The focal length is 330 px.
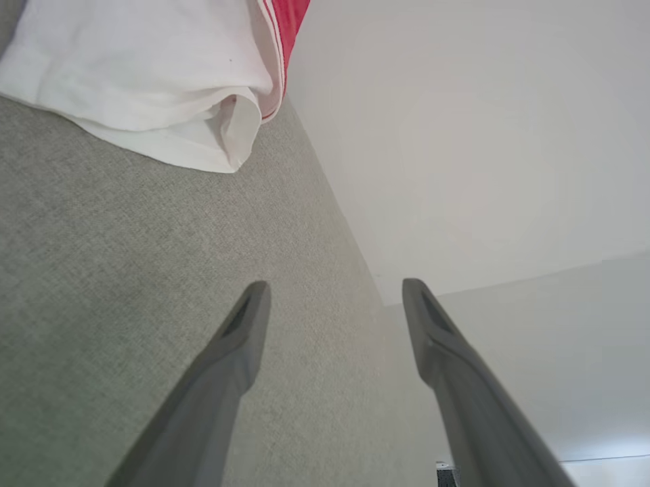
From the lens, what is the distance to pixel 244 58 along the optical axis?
0.600ft

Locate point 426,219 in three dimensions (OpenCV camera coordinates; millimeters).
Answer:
(210, -50, 688)

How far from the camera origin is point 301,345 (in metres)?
0.240

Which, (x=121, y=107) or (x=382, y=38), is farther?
(x=382, y=38)

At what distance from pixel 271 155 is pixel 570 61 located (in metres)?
0.494

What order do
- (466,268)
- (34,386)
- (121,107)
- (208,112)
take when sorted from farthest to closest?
(466,268) → (208,112) → (121,107) → (34,386)

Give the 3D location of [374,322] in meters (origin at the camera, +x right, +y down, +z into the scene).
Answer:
(0.057, 0.092, 0.389)

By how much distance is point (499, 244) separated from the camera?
689 mm

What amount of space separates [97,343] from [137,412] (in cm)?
3.3

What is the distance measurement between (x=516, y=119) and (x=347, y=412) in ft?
1.734

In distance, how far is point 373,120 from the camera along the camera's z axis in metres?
0.581

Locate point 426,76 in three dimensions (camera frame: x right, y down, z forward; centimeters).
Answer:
(16.3, -27.1, 52.5)

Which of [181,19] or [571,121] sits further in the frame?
[571,121]

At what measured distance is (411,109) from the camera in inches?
22.01

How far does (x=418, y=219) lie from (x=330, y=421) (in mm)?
514

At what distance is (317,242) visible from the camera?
0.309 meters

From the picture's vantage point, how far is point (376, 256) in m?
0.771

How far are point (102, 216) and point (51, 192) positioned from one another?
1.9 cm

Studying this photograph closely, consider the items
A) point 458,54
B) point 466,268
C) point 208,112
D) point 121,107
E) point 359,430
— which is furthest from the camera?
point 466,268

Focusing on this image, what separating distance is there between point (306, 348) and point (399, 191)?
47.9cm

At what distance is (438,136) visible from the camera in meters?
0.579

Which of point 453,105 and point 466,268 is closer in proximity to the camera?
point 453,105

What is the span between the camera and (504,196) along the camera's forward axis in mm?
622
